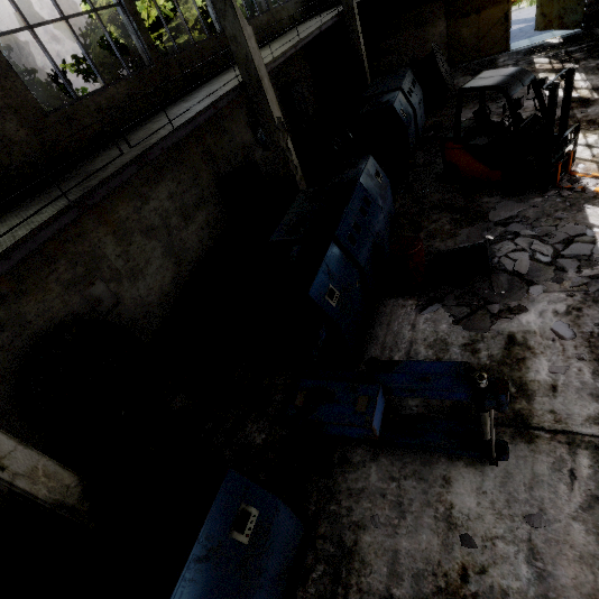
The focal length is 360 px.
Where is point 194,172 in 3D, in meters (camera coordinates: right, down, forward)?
(-3.12, -3.77, 11.07)

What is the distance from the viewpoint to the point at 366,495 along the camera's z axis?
4767mm

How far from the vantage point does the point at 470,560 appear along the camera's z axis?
12.7 feet

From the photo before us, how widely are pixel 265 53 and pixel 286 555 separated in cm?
1403

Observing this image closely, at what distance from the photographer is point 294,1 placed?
17.3 meters

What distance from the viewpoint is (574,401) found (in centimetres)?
476

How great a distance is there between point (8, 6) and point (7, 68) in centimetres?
10117

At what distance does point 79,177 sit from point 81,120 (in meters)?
2.43

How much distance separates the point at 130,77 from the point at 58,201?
17.7ft

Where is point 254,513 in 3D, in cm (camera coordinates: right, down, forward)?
(-49, 235, 382)

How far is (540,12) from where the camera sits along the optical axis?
17.8 metres

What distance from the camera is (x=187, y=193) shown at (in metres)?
10.8

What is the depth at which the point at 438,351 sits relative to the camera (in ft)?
20.1

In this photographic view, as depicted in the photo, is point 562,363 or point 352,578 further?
point 562,363

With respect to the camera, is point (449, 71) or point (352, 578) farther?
point (449, 71)

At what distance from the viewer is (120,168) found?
6012 mm

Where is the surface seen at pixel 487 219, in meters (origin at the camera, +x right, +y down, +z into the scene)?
(4.43, -1.86, 8.42)

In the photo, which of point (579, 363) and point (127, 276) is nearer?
point (579, 363)

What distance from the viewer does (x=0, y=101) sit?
6.80m

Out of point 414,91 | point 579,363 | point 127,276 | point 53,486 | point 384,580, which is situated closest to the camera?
point 384,580

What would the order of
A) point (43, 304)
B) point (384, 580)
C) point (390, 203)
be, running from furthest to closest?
point (390, 203)
point (43, 304)
point (384, 580)

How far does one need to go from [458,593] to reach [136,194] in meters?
9.87

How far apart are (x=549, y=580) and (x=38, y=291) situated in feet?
29.6
